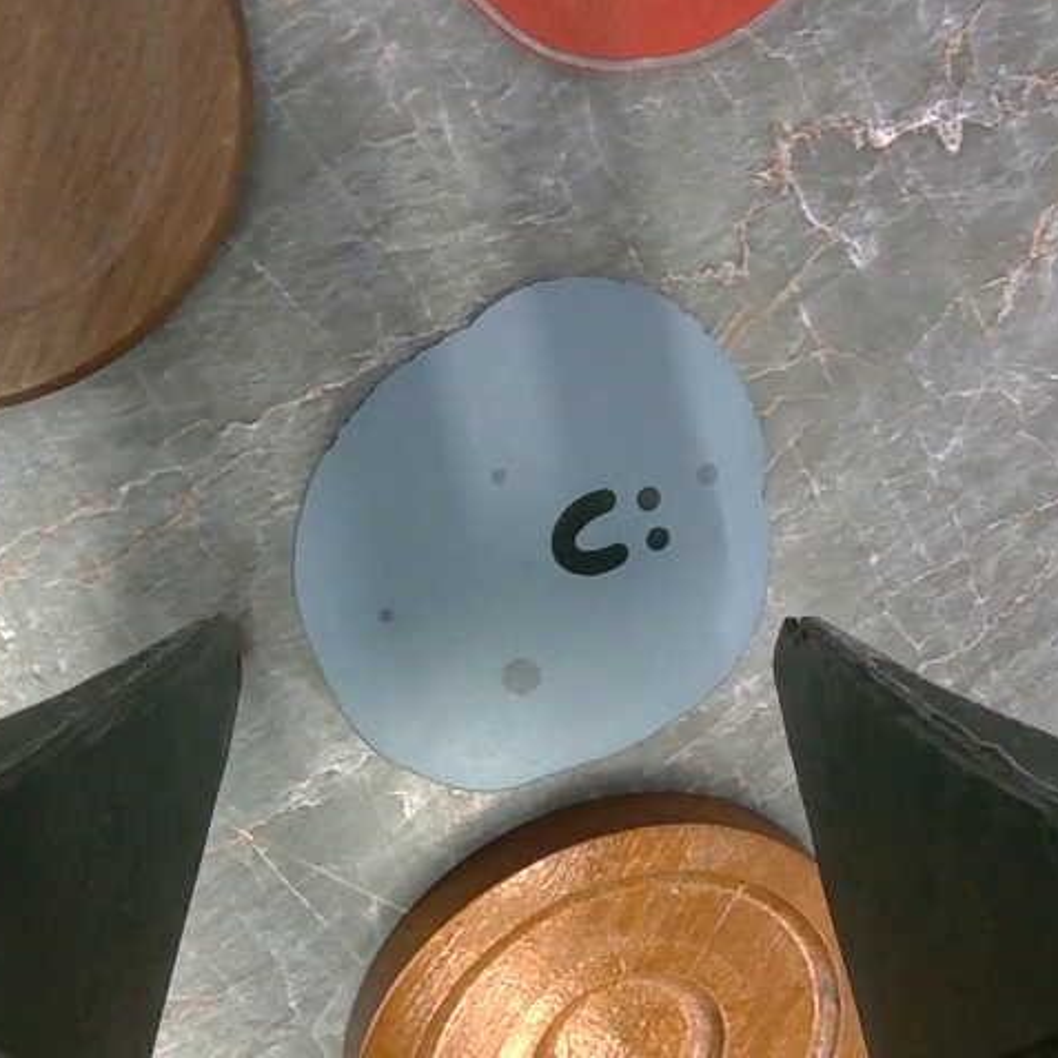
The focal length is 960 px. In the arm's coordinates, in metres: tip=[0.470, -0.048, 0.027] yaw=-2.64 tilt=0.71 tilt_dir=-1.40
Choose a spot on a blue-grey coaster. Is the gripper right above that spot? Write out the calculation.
Blue-grey coaster: pixel (535, 520)
Where the gripper would land: (483, 610)
Gap right in the picture ≈ 0.008 m
Gap up in the picture ≈ 0.015 m
Picture right, in the arm's axes = (cos(yaw), sin(yaw)) = (cos(-2.64), sin(-2.64)) = (-0.877, -0.481)
Picture up, in the arm's axes = (-sin(yaw), cos(yaw)) = (0.481, -0.877)
Move = gap right × picture right + gap up × picture up = 0.008 × (-0.877, -0.481) + 0.015 × (0.481, -0.877) = (0.000, -0.017) m
Target = tip + move = (0.470, -0.048) + (0.000, -0.017) = (0.470, -0.065) m
Distance to move = √(0.000² + (-0.017)²) = 0.017 m
Lined up (within 0.02 m)? 0.017 < 0.02, so yes
